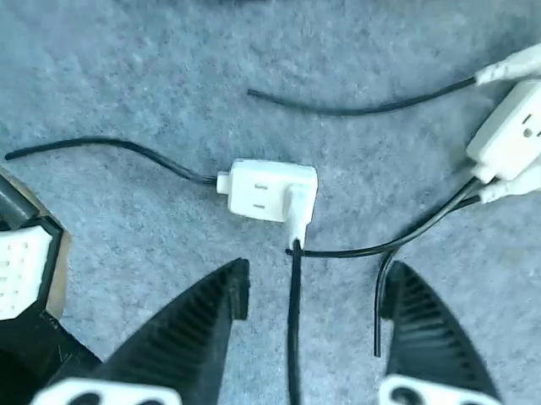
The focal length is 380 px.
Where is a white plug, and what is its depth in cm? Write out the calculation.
Position in the image: (265, 190)
Edges: (228, 195), (313, 208)
Span in pixels = √((313 - 228)² + (208 - 195)²) = 86 px
Real span ≈ 4.7 cm
Depth = focal length · real span / span in pixels = 380 · 4.7 / 86 = 20.8 cm
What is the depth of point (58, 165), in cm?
22.2
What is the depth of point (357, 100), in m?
0.216
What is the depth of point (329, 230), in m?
0.237
